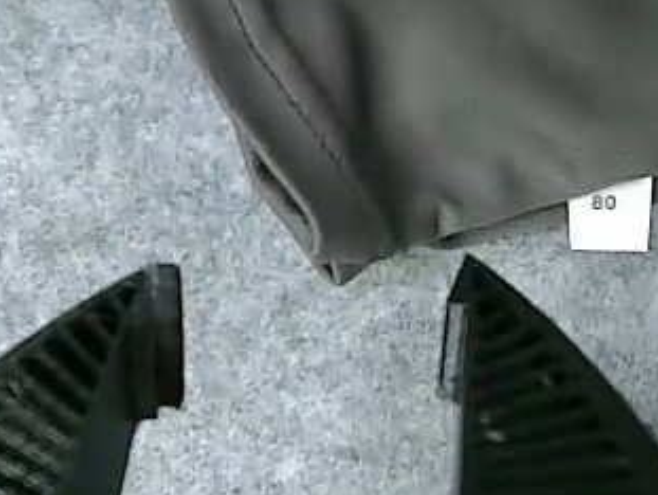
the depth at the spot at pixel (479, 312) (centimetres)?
Its depth is about 12.2 cm.
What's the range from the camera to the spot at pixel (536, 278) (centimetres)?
21.1 cm.
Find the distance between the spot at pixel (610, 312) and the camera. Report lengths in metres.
It's roughly 0.214 m from the lens.
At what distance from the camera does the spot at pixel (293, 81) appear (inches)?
Roughly 7.7 in.
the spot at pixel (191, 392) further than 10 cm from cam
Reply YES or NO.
YES
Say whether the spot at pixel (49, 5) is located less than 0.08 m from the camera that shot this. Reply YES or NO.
NO
